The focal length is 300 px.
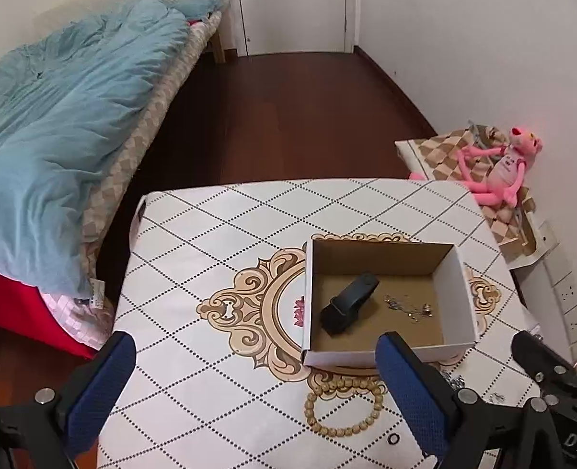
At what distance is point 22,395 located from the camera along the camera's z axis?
574 millimetres

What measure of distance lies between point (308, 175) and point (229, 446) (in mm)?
1043

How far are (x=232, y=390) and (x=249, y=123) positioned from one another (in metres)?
1.358

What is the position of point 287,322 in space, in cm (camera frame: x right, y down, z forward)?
(0.0, 10.3, 33.4)

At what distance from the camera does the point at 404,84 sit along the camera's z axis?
57.95 inches

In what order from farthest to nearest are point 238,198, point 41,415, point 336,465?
point 238,198
point 336,465
point 41,415

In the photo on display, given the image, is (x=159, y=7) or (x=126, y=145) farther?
(x=159, y=7)

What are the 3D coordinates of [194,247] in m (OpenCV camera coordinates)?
(-0.131, 0.017, 0.399)

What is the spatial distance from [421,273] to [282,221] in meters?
0.208

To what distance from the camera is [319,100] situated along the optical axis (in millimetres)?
1564

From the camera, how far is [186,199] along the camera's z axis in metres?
0.455

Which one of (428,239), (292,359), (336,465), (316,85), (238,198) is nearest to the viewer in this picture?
(336,465)

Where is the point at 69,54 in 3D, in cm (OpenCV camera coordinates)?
(-116.9, -104.1, 106.6)

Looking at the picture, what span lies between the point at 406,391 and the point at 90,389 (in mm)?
101

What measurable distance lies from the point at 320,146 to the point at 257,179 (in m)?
0.351

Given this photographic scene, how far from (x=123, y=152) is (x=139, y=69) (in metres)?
0.273

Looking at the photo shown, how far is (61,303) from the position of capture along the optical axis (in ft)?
1.209

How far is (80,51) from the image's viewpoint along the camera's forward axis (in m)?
1.037

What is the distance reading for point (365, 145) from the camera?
51.44 inches

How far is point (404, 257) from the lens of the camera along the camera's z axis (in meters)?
0.337

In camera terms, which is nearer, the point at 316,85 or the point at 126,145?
the point at 126,145

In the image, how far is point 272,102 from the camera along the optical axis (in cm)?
154.5

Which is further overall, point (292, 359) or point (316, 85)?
point (316, 85)
